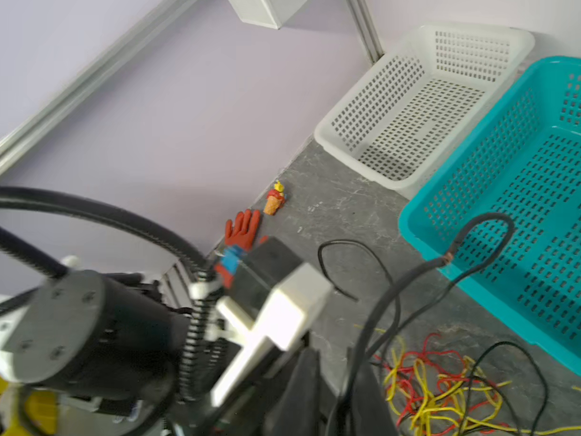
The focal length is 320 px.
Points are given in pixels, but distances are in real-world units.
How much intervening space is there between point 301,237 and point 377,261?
6.92 inches

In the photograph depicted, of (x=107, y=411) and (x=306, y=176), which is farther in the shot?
(x=306, y=176)

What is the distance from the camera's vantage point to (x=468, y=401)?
379mm

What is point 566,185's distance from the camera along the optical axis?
1.363 feet

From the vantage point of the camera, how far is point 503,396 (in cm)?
36.5

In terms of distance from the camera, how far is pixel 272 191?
0.717 meters

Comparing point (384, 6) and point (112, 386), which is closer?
point (112, 386)

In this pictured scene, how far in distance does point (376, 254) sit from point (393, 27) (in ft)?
1.826

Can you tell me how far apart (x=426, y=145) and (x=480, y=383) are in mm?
379

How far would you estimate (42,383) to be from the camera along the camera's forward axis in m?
0.185

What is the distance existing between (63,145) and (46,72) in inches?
4.44

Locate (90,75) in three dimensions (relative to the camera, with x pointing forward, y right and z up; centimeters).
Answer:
(55.8, -32.8, 22.5)

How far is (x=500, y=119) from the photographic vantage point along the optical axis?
0.424 metres

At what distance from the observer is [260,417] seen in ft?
0.240

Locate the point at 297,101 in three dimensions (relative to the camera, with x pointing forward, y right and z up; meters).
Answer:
(0.802, 0.021, 0.284)

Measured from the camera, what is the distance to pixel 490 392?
1.229 ft

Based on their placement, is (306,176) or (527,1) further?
(306,176)

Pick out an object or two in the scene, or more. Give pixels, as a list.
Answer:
- black strand (394, 294)
